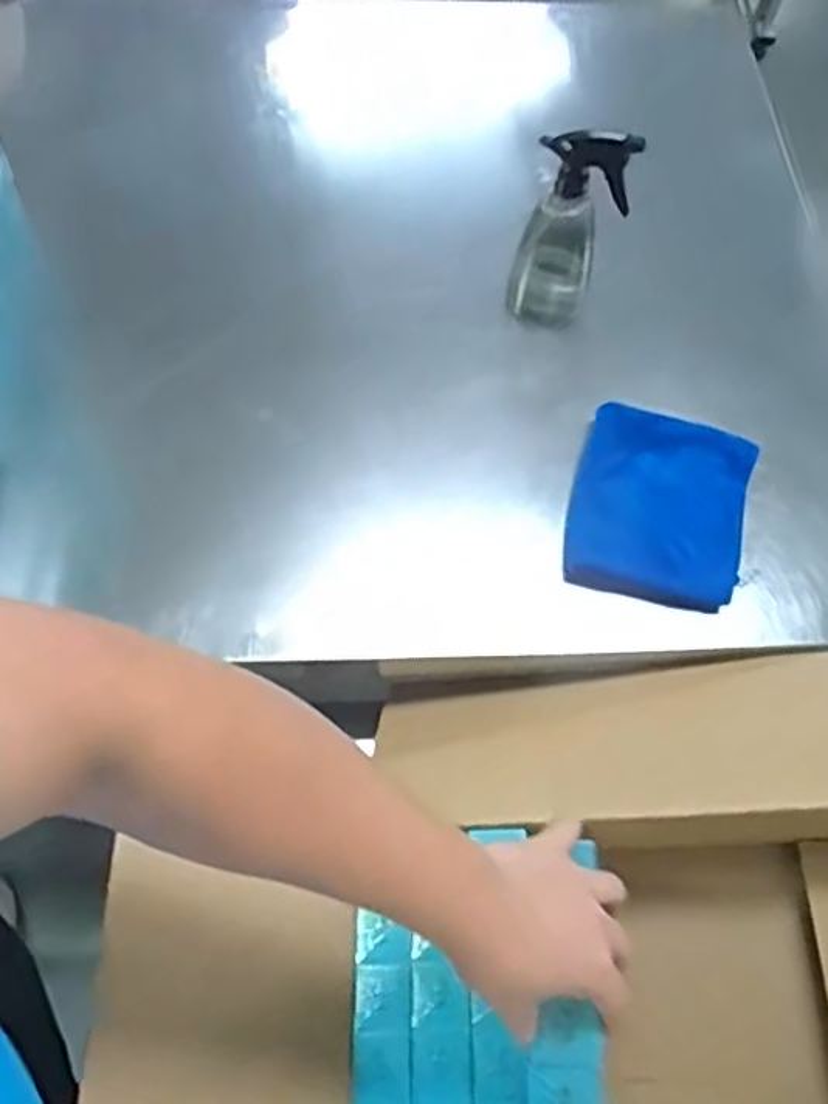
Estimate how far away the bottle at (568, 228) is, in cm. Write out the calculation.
Edges: (595, 131), (551, 327)
Actual span: about 19.6 cm
Apparent span = sqrt((595 - 551)^2 + (327 - 131)^2) = 201 px
Focal length: about 860 px
Distance = focal length * actual span / apparent span = 860 * 19.6 / 201 = 83.9 cm
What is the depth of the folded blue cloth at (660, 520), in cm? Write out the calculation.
Edges: (682, 419), (642, 600)
Actual span: about 16.8 cm
Apparent span = sqrt((682 - 642)^2 + (600 - 419)^2) = 185 px
Distance = focal length * actual span / apparent span = 860 * 16.8 / 185 = 78.1 cm
